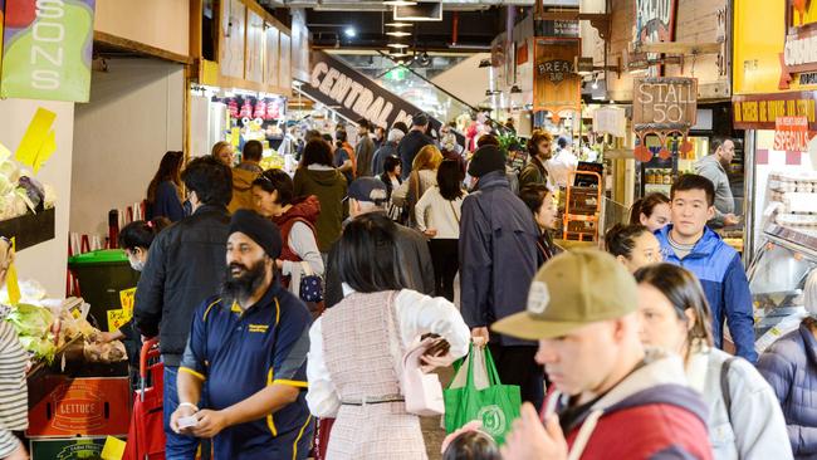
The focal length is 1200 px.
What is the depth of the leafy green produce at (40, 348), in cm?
590.2
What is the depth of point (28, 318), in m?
5.906
